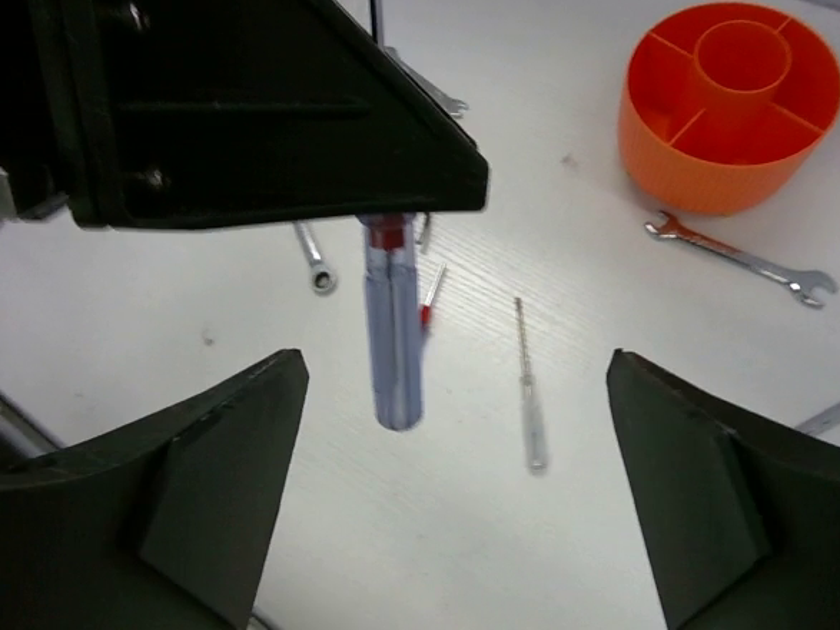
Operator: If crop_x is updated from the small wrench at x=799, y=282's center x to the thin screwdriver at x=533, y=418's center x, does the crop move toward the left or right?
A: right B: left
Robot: B
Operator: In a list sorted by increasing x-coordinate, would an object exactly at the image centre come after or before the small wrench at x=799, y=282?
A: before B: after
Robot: A
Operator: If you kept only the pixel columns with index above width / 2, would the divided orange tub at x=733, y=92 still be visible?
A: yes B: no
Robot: A
